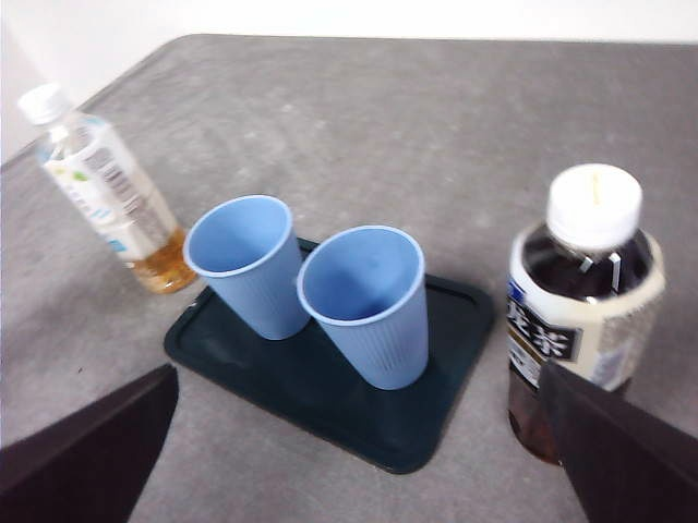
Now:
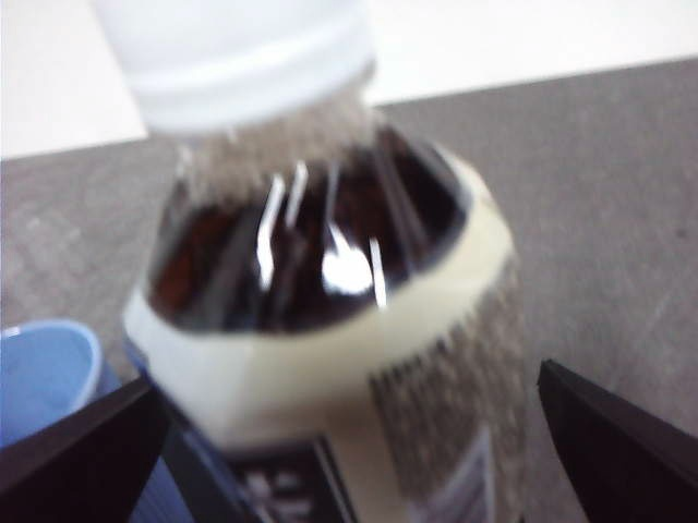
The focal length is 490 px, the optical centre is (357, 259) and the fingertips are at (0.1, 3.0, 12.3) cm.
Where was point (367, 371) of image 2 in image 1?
[603, 316]
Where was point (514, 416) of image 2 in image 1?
[643, 336]
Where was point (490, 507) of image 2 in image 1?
[622, 363]
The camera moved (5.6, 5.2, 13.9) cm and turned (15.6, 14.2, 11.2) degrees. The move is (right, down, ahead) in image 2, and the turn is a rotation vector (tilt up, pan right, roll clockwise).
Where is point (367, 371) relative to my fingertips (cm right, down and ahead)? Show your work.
Match in image 1: (603, 316)
Lens distortion: small
With the camera's turn undone = (603, 316) rotated by (-15.6, -14.2, -11.2) degrees = (493, 410)
Parallax in x = 493 - 367 = 126 px
Pixels from centre = 493 - 357 = 136 px
Depth = (focal length * move right - pixels from centre * move ahead) / parallax = (490 * 5.6 - 136 * 13.9) / 126 = (2744 - 1890.4) / 126 = 853.6 / 126 = 6.8 cm
Right of the camera = (x - centre x) * depth / focal length = (367 - 357) * 6.8 / 490 = 0.1 cm
Down from the camera = (y - centre y) * depth / focal length = (371 - 259) * 6.8 / 490 = 1.6 cm
Offset = (right, down, depth) - fingertips = (0.1, 1.6, 6.8) - (0.1, 3.0, 12.3) = (0.0, -1.4, -5.5) cm
Between the fingers? no
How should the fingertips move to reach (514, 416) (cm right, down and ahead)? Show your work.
Match in image 1: (643, 336)
Lens distortion: small, but the shift is too small to rely on once the turn is undone
Depth: about 12.2 cm
Right of the camera = (x - centre x) * depth / focal length = (514 - 357) * 12.2 / 490 = 3.9 cm
Down from the camera = (y - centre y) * depth / focal length = (416 - 259) * 12.2 / 490 = 3.9 cm
Offset = (right, down, depth) - fingertips = (3.9, 3.9, 12.2) - (0.1, 3.0, 12.3) = (3.8, 0.9, -0.1) cm
Between the fingers? maybe
